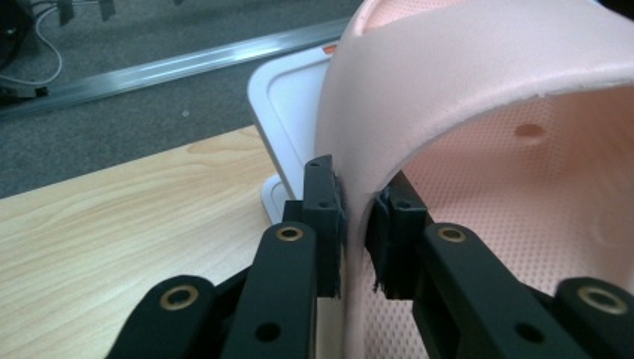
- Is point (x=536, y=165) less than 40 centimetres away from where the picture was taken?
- yes
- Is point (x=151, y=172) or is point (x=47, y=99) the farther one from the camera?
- point (x=47, y=99)
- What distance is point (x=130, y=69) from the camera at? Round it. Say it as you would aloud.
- one hundred ten centimetres
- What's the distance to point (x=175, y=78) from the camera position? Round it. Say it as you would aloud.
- one hundred eleven centimetres
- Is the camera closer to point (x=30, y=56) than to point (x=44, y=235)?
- no
